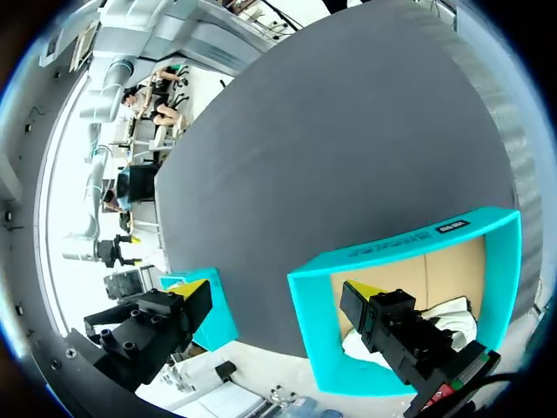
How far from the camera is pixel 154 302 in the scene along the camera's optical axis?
64 millimetres

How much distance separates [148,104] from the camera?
193.8 cm

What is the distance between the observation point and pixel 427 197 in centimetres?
25.1

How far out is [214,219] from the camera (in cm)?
62.1

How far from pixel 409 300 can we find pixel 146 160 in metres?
2.850

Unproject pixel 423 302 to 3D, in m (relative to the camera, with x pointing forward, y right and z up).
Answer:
(0.246, 0.292, -0.178)

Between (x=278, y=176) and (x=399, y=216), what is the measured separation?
0.949ft

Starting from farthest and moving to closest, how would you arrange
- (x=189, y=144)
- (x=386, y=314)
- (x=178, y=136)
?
(x=178, y=136)
(x=189, y=144)
(x=386, y=314)

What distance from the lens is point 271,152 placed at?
45.5 centimetres

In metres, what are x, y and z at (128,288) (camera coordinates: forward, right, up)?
(1.844, -2.154, -1.092)

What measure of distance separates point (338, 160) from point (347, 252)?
7.26 inches

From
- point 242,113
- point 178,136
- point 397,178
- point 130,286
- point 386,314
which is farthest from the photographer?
point 178,136

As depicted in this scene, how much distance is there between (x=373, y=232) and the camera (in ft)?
1.049

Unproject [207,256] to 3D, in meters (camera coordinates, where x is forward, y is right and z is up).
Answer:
(0.669, -0.271, -0.168)

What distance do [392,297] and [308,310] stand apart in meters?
0.249

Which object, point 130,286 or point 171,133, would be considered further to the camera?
point 171,133

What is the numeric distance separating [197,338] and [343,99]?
95.6cm

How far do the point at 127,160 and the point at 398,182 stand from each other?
11.638 ft

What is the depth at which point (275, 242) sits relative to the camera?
18.23 inches

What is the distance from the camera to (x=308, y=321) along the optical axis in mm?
275

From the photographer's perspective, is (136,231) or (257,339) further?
(136,231)

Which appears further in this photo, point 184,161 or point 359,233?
point 184,161

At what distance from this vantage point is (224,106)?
1.877 feet
